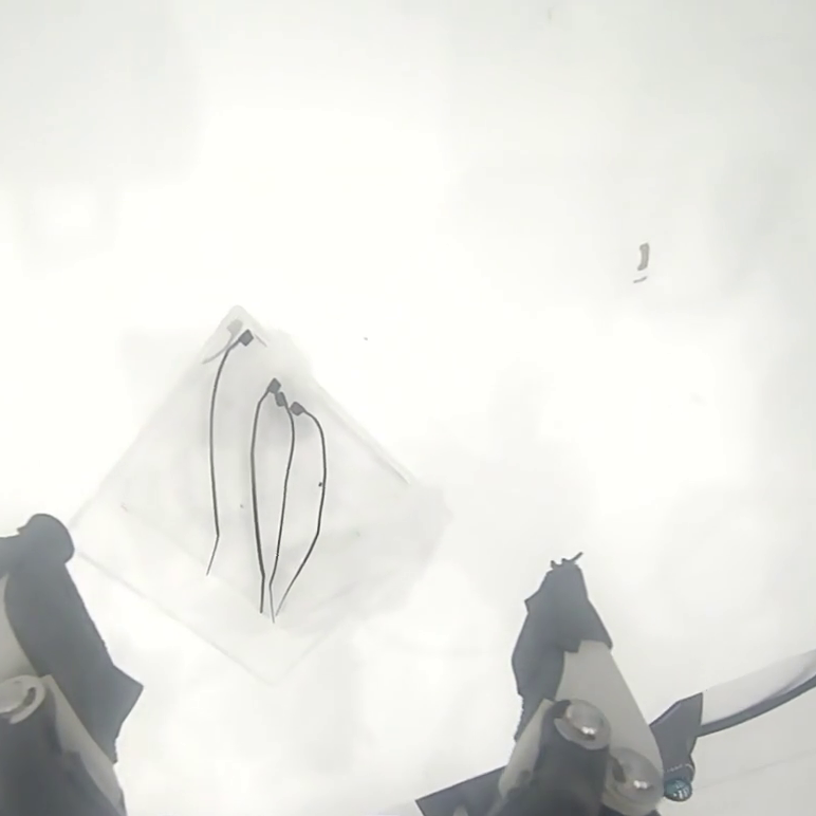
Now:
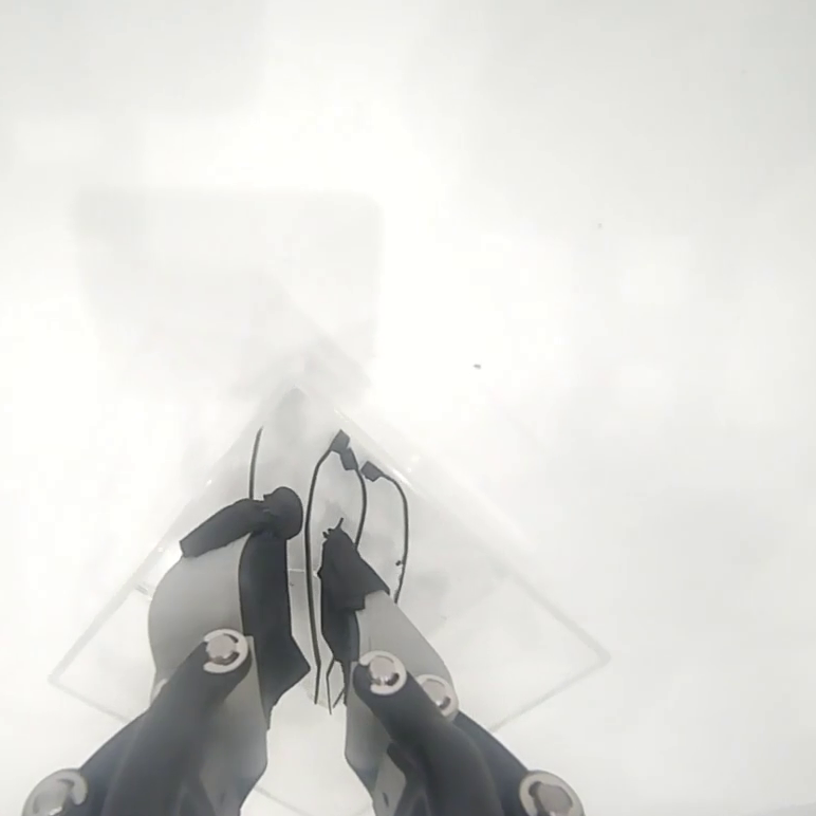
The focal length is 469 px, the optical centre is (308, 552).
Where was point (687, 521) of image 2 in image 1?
[520, 457]
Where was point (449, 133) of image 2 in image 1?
[336, 193]
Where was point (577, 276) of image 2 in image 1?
[423, 282]
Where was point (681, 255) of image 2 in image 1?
[484, 272]
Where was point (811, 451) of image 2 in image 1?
[590, 406]
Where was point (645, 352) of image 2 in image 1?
[472, 334]
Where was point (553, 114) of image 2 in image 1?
[396, 186]
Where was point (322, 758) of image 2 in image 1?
[268, 675]
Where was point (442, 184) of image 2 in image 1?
[334, 222]
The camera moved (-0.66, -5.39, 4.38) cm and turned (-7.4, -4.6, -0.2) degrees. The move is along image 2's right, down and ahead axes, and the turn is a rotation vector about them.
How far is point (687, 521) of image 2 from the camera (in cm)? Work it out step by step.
Match in image 1: (520, 457)
Lens distortion: small
Without the rotation = (520, 457) rotated by (7.4, 4.6, 0.2) degrees = (577, 387)
Disparity in y = 387 - 521 = -134 px
Pixels from centre = 387 - 552 = -165 px
Depth = (focal length × move down - pixels from centre × move ahead) / disparity = (469 × (-5.39) - (-165) × 4.38) / (-134) = (-2527.91 - (-722.7)) / (-134) = -1805.21 / (-134) = 13.5 cm
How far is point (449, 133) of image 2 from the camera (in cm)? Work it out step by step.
Match in image 1: (336, 193)
Lens distortion: small
Without the rotation = (336, 193) rotated by (7.4, 4.6, 0.2) degrees = (381, 82)
Disparity in x = 381 - 449 = -68 px
Pixels from centre = 381 - 308 = 73 px
Depth = (focal length × move right - pixels from centre × move ahead) / disparity = (469 × (-0.66) - 73 × 4.38) / (-68) = (-309.54 - 319.74) / (-68) = -629.28 / (-68) = 9.3 cm
